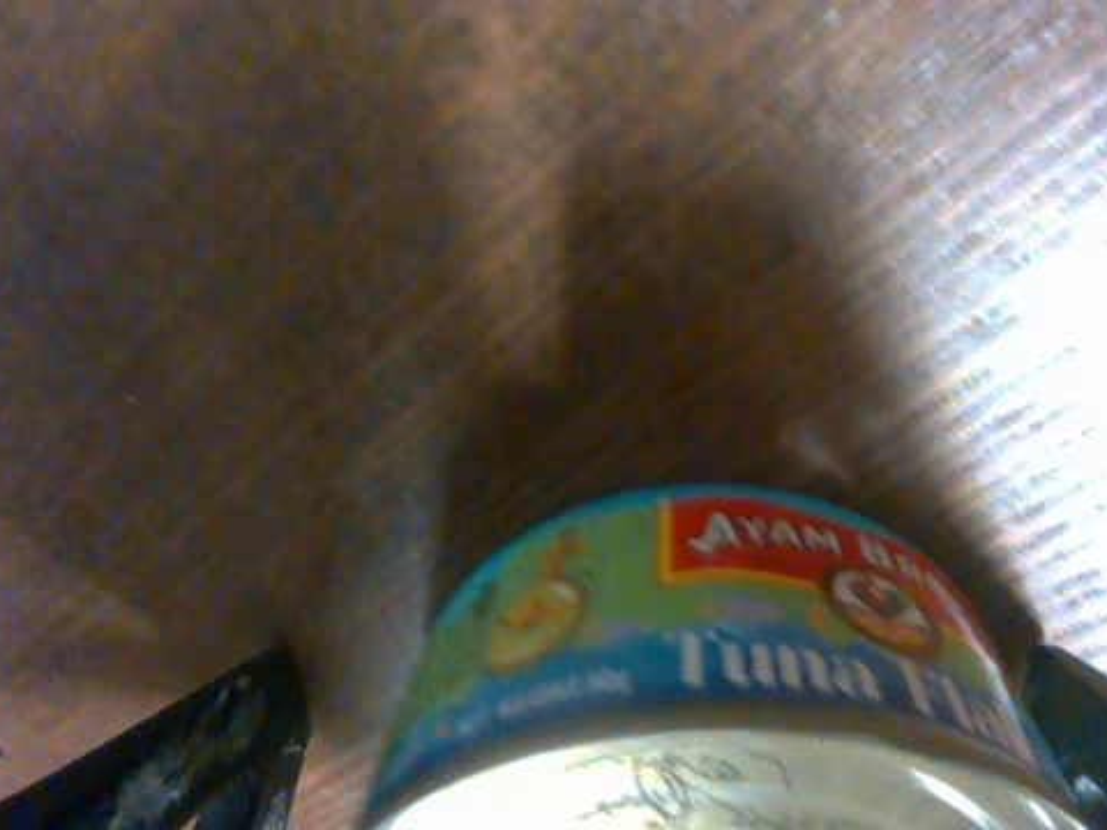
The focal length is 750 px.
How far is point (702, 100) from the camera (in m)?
0.06
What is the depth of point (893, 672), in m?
0.07
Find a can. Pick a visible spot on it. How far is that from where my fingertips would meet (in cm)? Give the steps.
Where the fingertips would meet: pixel (667, 686), depth ≈ 9.5 cm
Can: pixel (709, 665), depth ≈ 6.2 cm
Forward = object depth - fingertip depth = 6.2 - 9.5 = -3.3 cm
Right of the fingertips ≈ 0.4 cm
Down from the fingertips ≈ -1.4 cm
Straight-line distance = √(forward² + right² + down²) = √((-3.3)² + 0.4² + (-1.4)²) = 3.6 cm
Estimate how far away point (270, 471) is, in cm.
8.2
